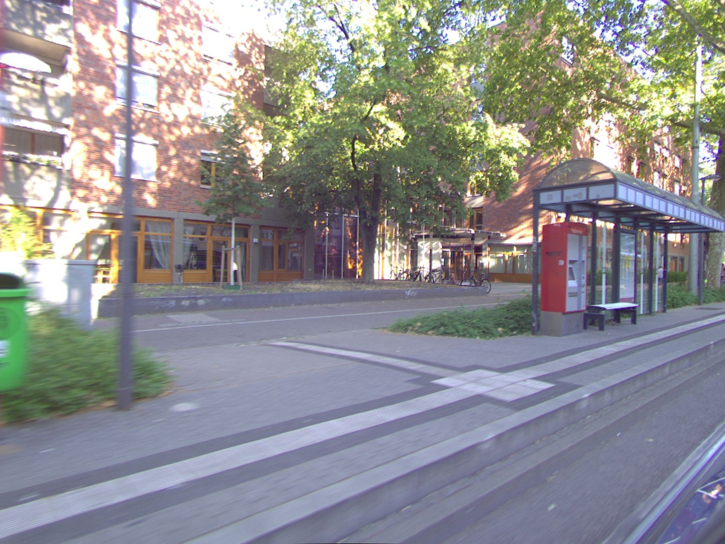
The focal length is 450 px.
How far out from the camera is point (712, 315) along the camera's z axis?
11.4 m

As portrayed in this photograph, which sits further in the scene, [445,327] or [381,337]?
[445,327]

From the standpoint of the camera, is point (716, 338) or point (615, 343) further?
point (716, 338)

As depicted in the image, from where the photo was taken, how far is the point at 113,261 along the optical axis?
19.1 metres

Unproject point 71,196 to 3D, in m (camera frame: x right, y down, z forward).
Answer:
(-11.78, -2.92, 17.85)

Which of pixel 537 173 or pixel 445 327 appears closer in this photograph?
pixel 445 327

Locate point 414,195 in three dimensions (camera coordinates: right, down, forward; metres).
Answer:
(2.23, -3.14, 19.18)

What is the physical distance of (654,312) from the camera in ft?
40.7

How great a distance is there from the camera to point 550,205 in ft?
27.8

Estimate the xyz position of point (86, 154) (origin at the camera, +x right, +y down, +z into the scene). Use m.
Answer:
(-11.37, -4.63, 18.17)

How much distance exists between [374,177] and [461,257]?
696 inches

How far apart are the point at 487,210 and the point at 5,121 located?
37514 millimetres

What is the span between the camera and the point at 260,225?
939 inches

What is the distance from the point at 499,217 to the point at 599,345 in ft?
104

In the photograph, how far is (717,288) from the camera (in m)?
18.8

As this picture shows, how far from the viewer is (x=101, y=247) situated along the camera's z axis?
22871mm

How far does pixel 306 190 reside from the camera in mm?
19081

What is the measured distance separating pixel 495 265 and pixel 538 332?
32905 mm

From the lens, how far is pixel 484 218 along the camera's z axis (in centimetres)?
3802

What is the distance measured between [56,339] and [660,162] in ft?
196

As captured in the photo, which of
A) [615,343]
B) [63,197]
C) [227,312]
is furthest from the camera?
[63,197]

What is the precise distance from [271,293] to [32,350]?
29.8 feet

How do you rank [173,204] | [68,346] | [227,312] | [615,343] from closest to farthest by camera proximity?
[68,346], [615,343], [227,312], [173,204]
